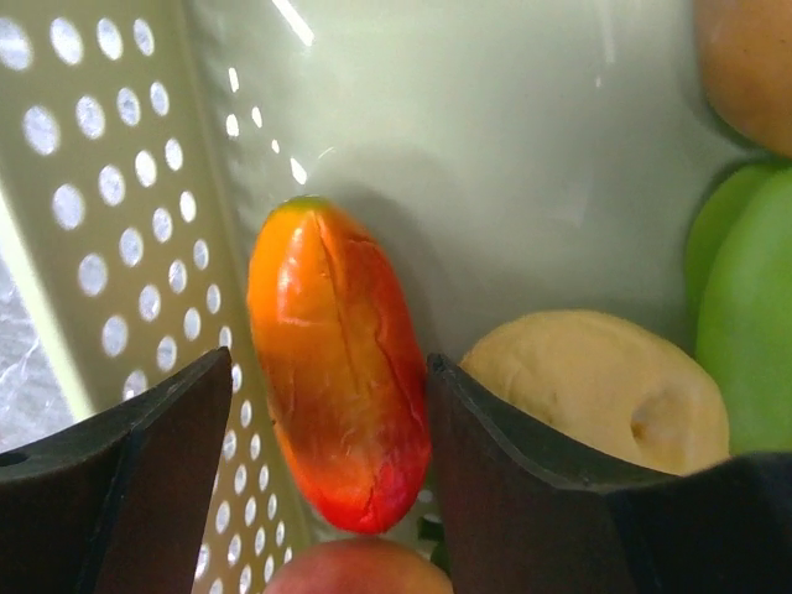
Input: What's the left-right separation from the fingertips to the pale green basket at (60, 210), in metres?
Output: 0.048 metres to the left
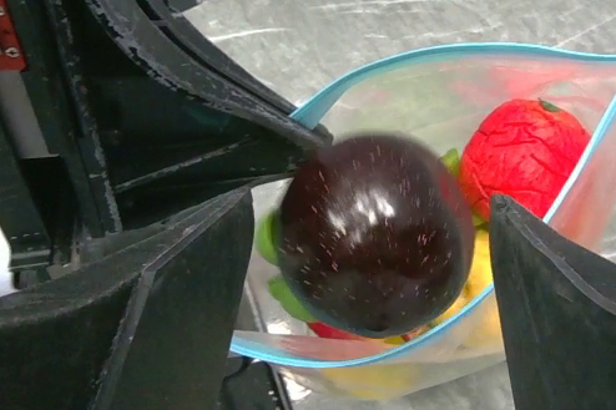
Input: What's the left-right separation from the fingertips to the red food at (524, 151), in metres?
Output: 0.068 metres to the right
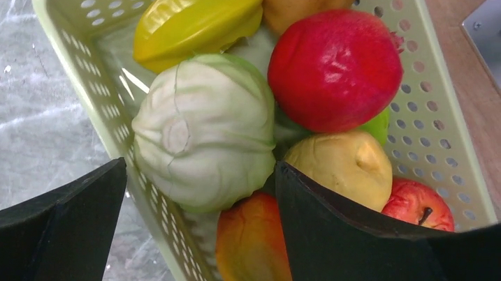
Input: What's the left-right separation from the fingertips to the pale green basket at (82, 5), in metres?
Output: 0.067 metres to the left
